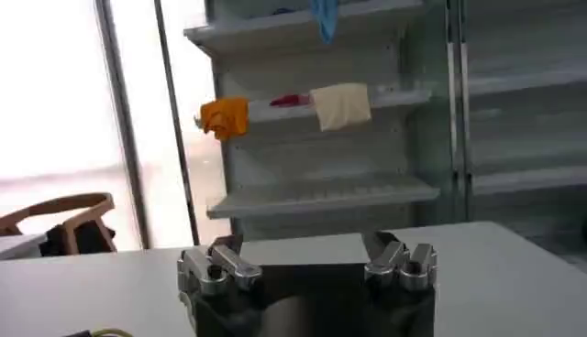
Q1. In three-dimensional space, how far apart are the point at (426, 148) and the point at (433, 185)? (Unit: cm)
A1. Around 16.1 cm.

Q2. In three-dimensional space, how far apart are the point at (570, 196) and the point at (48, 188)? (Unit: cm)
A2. Around 296.5 cm.

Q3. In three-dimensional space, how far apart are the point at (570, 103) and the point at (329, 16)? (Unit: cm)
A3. Around 118.5 cm.

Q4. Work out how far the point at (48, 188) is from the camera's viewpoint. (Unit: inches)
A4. Somewhere near 78.4 in.

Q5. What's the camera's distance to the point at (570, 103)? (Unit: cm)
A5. It's 136.9 cm away.

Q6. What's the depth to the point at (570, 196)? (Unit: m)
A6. Roughly 1.377 m.

